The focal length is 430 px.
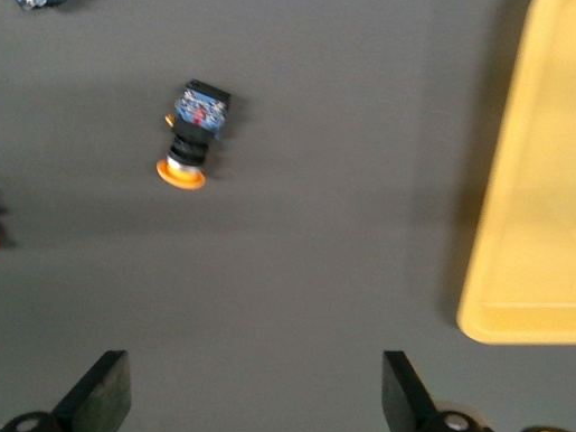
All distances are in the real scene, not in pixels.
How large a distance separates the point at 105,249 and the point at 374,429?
0.39 meters

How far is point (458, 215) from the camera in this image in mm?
389

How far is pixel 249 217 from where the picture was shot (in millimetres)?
395

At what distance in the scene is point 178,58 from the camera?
327 mm

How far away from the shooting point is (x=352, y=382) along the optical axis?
0.50 m

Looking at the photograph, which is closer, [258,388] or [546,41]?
[546,41]

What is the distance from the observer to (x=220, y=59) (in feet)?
1.07

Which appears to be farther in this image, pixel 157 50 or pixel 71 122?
pixel 71 122

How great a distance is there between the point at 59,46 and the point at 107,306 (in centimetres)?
25.9

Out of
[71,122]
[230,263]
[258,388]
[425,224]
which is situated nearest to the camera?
[71,122]

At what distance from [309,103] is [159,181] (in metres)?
0.15

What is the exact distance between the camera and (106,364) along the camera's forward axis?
0.14 meters

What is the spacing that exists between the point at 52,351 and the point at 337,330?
32.7cm

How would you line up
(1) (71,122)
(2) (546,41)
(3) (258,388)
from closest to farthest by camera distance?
1. (2) (546,41)
2. (1) (71,122)
3. (3) (258,388)

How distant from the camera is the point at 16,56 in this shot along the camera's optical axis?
32.8 centimetres

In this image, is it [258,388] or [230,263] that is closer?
[230,263]

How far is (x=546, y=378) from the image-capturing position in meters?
0.49

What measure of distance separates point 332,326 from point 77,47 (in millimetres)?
349

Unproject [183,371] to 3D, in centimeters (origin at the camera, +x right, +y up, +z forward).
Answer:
(-12.1, -18.0, 49.8)

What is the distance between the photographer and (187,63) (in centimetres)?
32.9

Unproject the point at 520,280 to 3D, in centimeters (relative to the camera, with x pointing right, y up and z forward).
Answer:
(22.4, -6.2, 42.1)

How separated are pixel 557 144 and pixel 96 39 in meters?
0.37

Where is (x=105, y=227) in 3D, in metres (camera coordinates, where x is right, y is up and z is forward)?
(-0.173, -0.011, 0.404)
